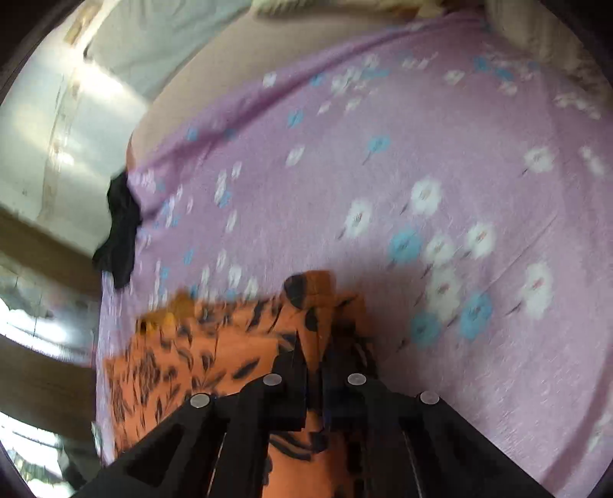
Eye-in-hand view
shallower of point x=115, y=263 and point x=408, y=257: Point x=408, y=257.
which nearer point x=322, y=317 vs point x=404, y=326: Point x=322, y=317.
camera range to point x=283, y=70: 0.270 metres.
